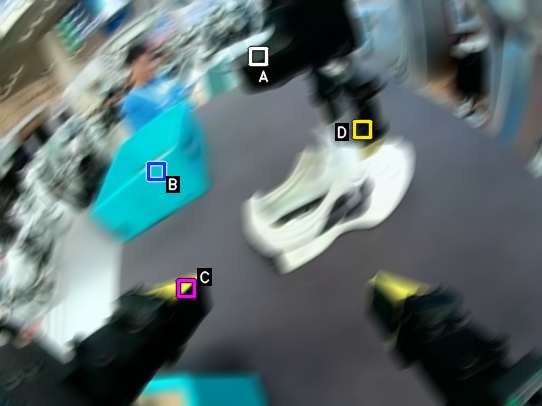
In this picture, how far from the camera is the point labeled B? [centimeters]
45.5

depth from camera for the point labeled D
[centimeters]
19.3

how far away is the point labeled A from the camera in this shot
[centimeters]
15.9

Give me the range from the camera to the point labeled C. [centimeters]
9.2

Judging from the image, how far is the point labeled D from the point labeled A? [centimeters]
11.5

